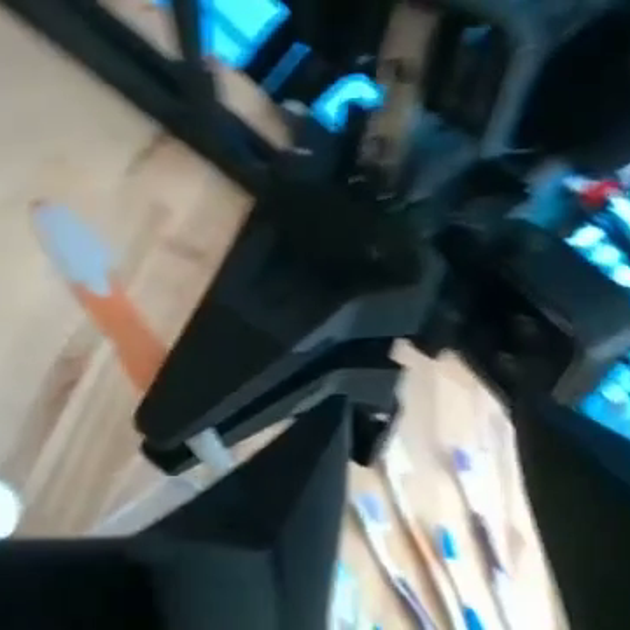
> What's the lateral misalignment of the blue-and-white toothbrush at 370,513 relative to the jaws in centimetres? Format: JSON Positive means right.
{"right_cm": -2.4}
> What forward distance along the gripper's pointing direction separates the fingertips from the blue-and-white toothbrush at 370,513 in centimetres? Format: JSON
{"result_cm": 24.4}
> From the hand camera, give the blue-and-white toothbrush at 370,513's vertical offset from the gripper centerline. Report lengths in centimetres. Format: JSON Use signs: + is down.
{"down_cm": 22.8}
